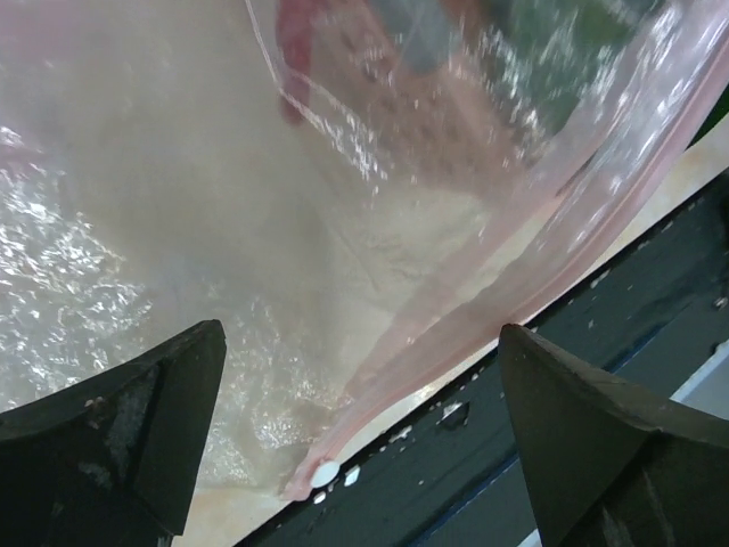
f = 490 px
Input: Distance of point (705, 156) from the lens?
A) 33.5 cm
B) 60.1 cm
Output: A
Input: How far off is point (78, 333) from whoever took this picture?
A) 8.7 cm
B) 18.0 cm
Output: B
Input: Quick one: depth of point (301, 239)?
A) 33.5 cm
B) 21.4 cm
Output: B
